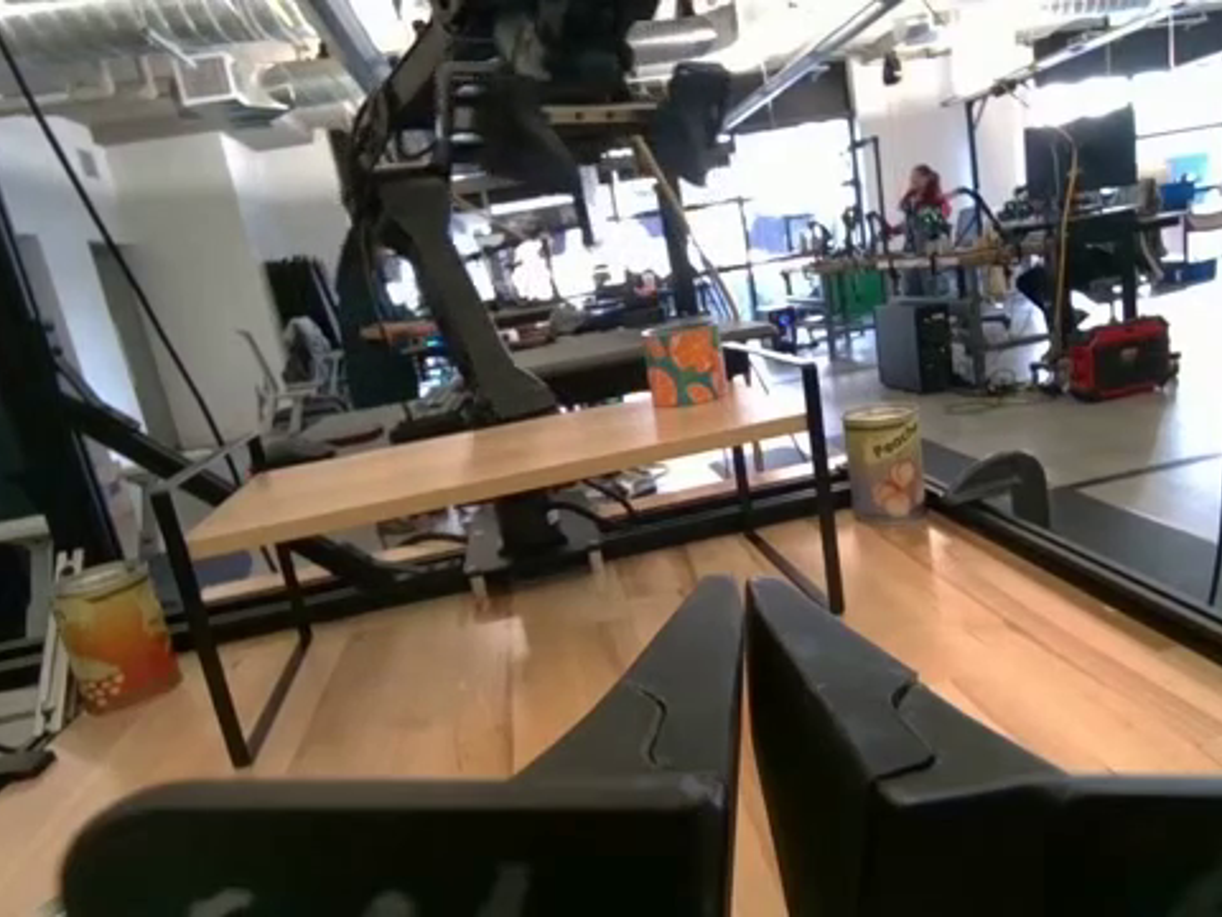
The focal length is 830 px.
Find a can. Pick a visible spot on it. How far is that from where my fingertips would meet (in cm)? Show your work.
Where the fingertips would meet: at (751, 605), depth ≈ 10.9 cm
Can: at (108, 610), depth ≈ 60.5 cm
Forward = object depth − fingertip depth = 60.5 − 10.9 = 49.6 cm
Right of the fingertips ≈ -42.7 cm
Down from the fingertips ≈ 8.9 cm
Distance = √(forward² + right² + down²) = √(49.6² + (-42.7)² + 8.9²) = 66.1 cm
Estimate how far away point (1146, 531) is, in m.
2.732
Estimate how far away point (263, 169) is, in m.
4.703
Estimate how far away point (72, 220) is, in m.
4.512
